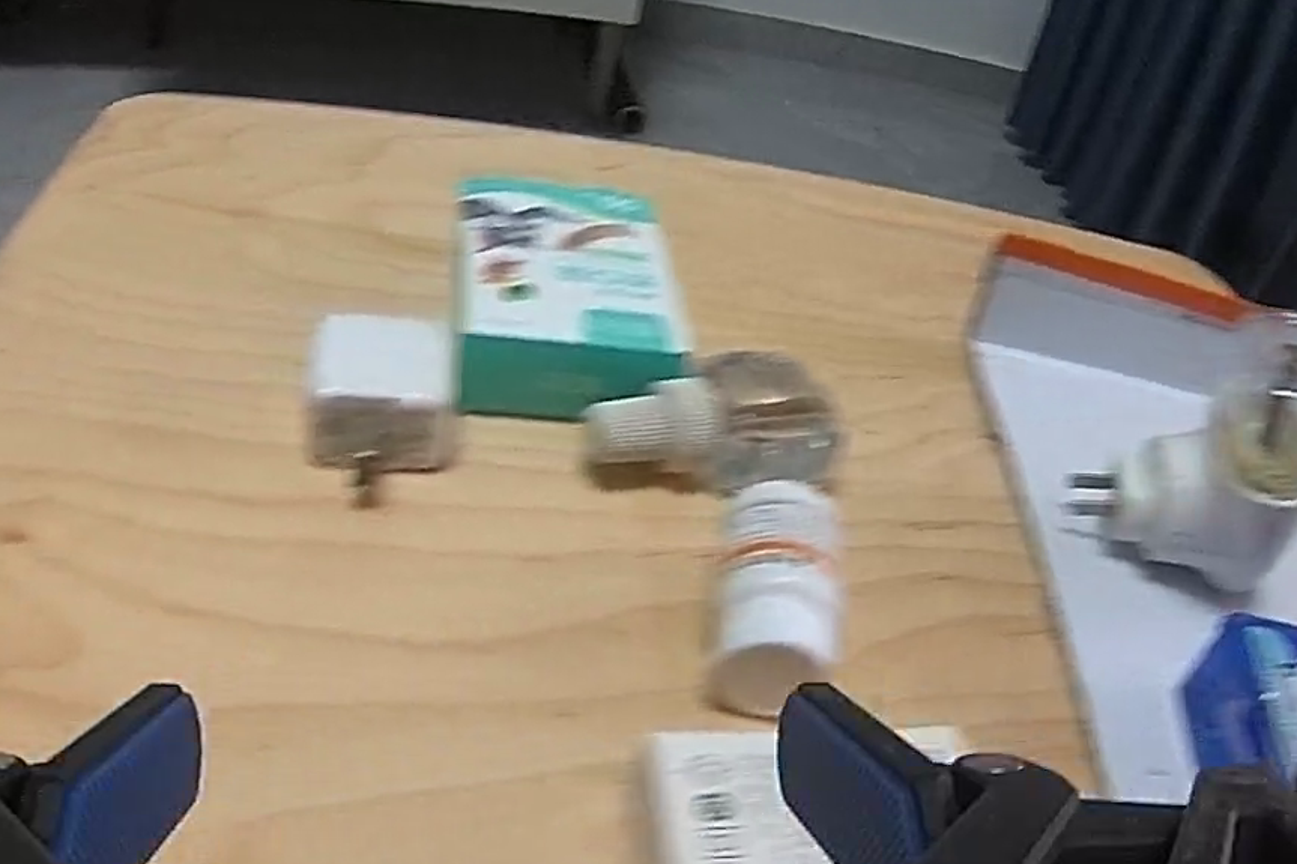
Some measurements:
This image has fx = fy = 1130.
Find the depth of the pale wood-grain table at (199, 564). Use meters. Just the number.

0.285

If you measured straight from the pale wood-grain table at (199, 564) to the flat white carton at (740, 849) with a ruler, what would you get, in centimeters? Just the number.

15.4

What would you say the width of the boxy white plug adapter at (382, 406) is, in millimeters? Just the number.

40

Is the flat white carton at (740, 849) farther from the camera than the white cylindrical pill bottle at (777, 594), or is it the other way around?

white cylindrical pill bottle

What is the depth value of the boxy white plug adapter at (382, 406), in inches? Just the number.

12.0

